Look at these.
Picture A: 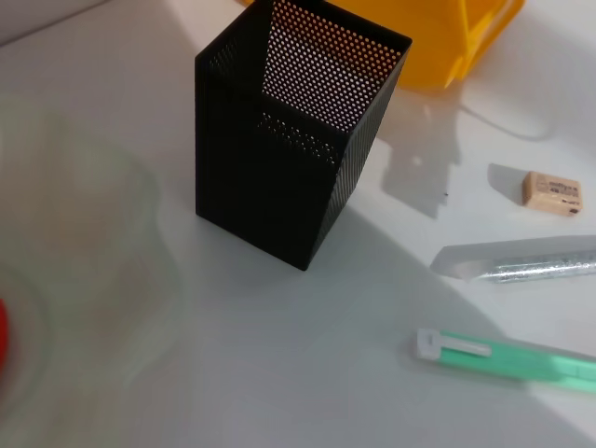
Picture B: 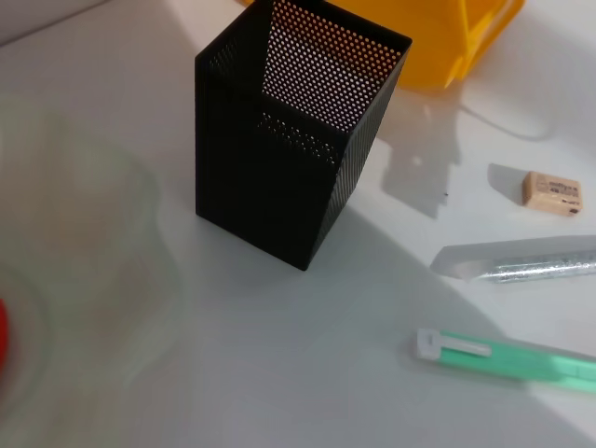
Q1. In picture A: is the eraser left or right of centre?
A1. right

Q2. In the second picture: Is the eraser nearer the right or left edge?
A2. right

